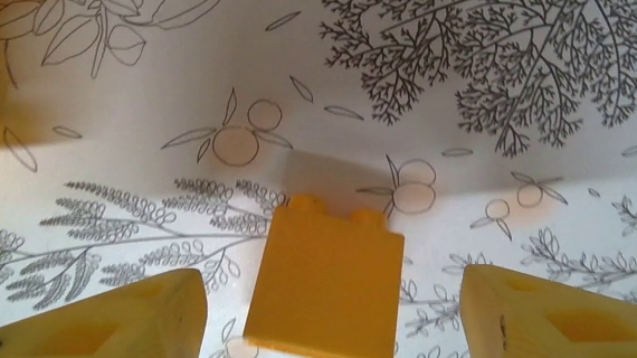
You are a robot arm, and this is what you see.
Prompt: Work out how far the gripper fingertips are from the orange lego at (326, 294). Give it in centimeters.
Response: 0.7 cm

